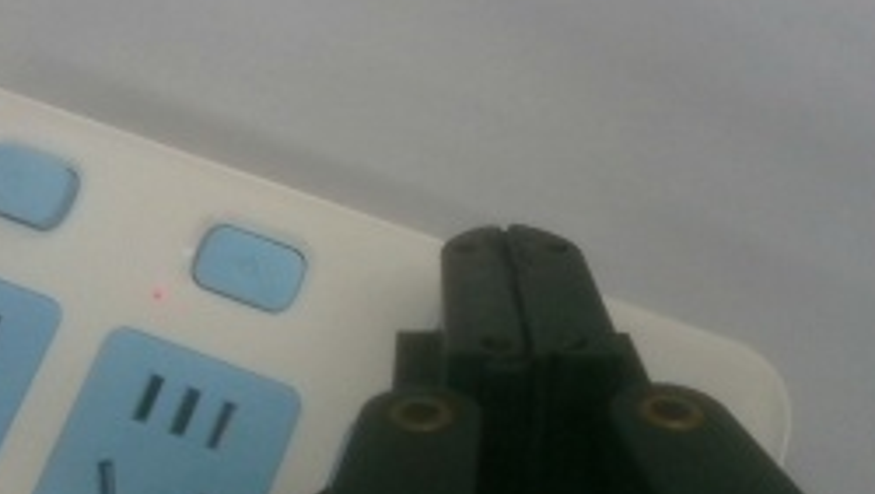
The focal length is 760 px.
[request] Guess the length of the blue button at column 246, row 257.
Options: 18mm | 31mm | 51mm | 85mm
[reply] 18mm
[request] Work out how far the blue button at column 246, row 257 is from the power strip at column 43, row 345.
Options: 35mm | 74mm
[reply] 35mm
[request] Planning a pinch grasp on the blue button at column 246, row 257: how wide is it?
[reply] 12mm.
